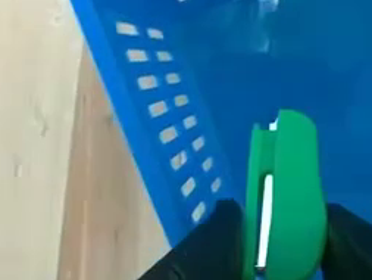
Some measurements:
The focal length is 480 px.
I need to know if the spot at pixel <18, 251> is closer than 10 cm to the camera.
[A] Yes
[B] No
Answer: [B]
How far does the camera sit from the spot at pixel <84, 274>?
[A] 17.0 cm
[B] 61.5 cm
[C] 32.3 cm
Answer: [A]
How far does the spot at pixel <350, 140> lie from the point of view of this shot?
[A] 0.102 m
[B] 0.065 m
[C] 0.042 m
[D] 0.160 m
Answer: [D]
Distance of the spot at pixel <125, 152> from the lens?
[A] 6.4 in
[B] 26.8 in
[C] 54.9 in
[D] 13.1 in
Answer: [A]
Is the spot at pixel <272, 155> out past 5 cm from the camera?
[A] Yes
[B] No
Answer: [A]
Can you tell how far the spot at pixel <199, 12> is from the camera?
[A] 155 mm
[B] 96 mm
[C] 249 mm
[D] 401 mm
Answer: [A]
